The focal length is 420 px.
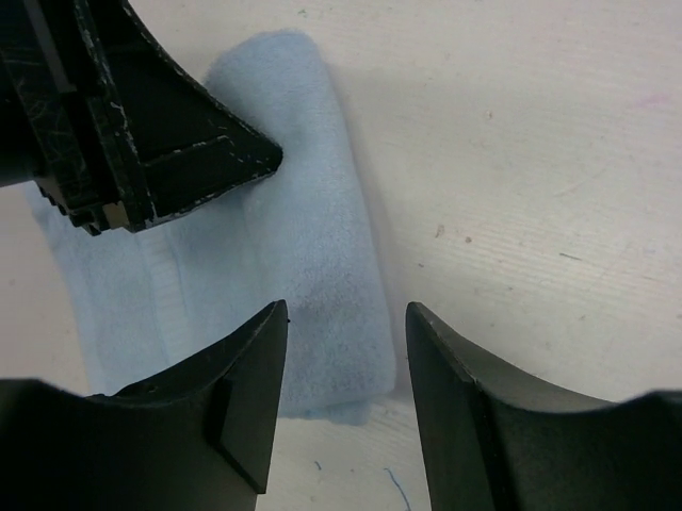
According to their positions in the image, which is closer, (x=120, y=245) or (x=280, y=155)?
(x=280, y=155)

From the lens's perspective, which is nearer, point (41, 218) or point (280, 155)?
point (280, 155)

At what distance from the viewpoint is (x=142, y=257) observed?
0.259 metres

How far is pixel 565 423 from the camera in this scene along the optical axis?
0.147 feet

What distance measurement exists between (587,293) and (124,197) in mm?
202

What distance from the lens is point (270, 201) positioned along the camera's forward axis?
217 millimetres

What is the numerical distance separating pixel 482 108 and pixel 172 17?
0.715 feet

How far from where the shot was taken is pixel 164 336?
0.255 meters

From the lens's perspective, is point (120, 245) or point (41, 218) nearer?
point (120, 245)

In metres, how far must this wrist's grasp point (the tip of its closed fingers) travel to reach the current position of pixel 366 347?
0.055

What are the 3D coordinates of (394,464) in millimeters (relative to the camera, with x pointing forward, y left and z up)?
(214, -23, -104)

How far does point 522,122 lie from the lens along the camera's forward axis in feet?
0.693

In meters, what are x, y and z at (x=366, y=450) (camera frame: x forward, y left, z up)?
(0.219, -0.009, -0.099)

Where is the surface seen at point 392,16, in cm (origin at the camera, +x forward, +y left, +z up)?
(23.6, -2.4, 14.0)

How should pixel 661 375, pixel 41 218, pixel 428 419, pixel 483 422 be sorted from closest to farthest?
pixel 483 422, pixel 428 419, pixel 661 375, pixel 41 218

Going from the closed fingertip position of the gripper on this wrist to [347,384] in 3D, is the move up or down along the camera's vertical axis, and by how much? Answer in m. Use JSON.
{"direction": "down", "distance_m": 0.041}

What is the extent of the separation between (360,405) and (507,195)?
0.430 feet

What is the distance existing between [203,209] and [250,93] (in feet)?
0.229

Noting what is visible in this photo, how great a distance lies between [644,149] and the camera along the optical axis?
19.5 centimetres

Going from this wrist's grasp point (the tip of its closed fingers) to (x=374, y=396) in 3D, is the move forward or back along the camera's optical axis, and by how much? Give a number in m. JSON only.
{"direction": "forward", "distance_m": 0.053}

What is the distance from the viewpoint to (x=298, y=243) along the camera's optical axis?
210mm

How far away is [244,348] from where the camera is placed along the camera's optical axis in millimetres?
98

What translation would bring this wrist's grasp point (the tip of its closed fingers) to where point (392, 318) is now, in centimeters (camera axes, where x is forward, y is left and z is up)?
(7.2, -2.4, -1.2)

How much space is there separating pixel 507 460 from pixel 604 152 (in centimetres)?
19.2

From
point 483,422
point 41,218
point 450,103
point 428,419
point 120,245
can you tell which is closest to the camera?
point 483,422

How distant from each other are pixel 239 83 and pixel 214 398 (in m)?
0.189

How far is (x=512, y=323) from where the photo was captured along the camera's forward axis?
204 mm
